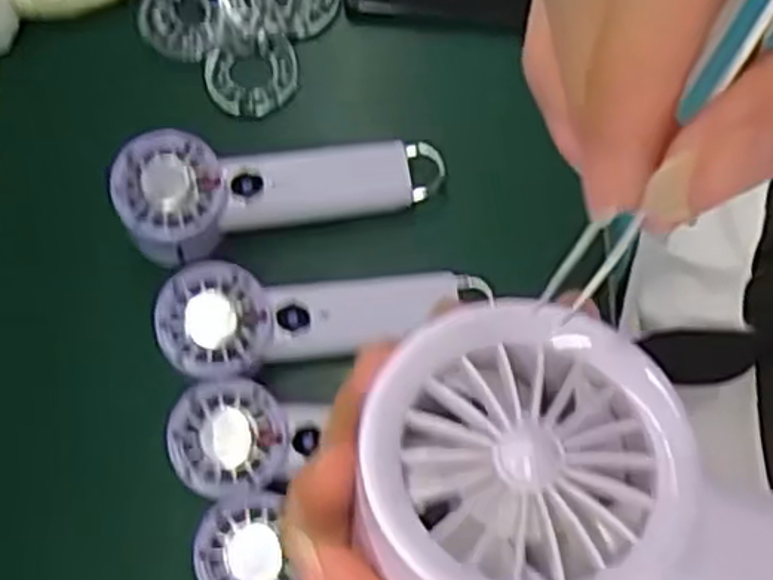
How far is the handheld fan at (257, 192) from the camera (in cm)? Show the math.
Edges: (123, 226), (435, 148)
Real size: about 19.6 cm
Size in pixels = sqrt((435 - 123)^2 + (226 - 148)^2) = 322 px
Focal length: about 960 px
Distance = focal length * real size / size in pixels = 960 * 19.6 / 322 = 58.4 cm
